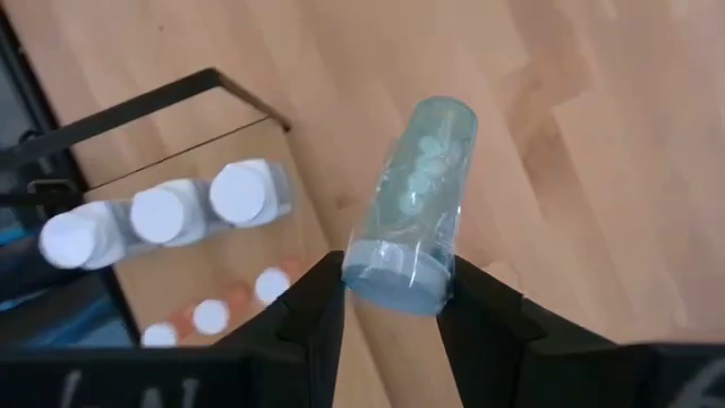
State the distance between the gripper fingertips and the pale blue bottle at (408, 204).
Around 0.9 inches to the pale blue bottle at (408, 204).
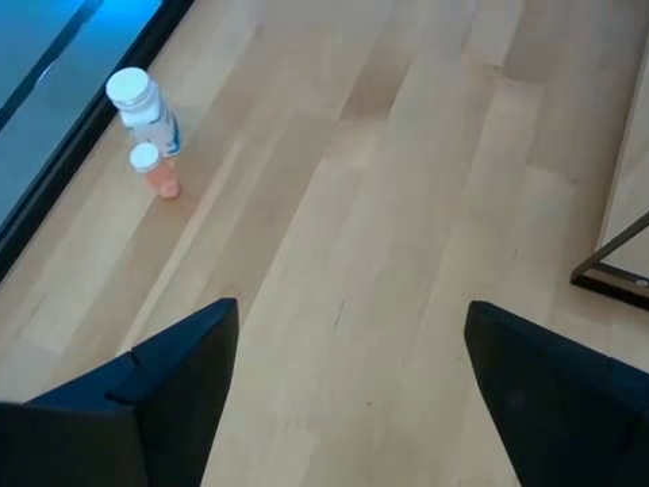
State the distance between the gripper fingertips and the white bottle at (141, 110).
Around 14.3 inches to the white bottle at (141, 110).
